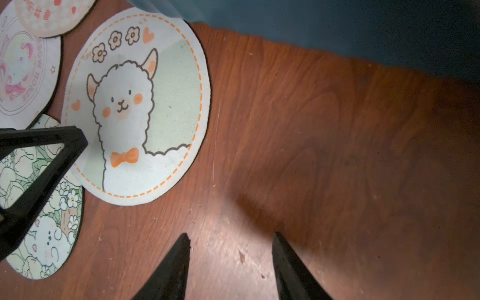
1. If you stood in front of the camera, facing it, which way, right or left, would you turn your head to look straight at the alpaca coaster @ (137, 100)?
right
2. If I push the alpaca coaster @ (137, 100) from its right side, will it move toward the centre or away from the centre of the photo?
away from the centre
